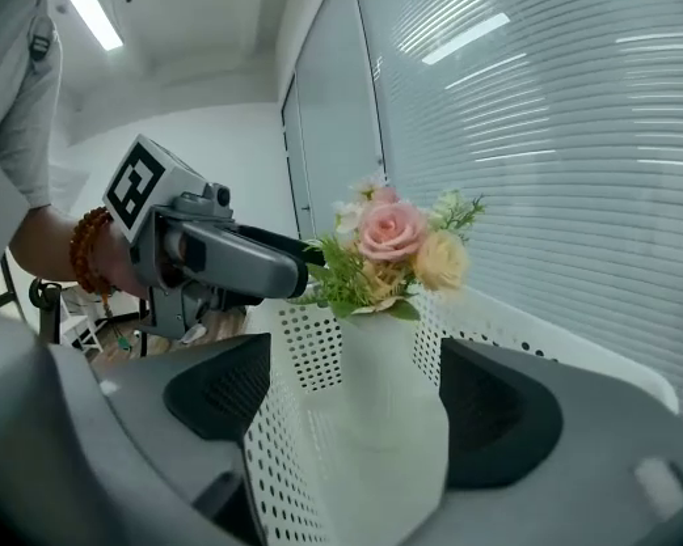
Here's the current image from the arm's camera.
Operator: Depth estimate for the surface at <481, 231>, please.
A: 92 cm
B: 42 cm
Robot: B
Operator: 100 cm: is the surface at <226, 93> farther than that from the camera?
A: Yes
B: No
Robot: A
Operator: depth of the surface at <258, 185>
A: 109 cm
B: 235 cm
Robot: B
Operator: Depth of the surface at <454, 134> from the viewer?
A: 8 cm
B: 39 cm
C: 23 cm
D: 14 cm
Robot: B
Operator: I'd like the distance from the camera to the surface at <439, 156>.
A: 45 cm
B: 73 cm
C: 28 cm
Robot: A
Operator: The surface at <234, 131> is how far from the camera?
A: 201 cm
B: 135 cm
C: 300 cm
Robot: A
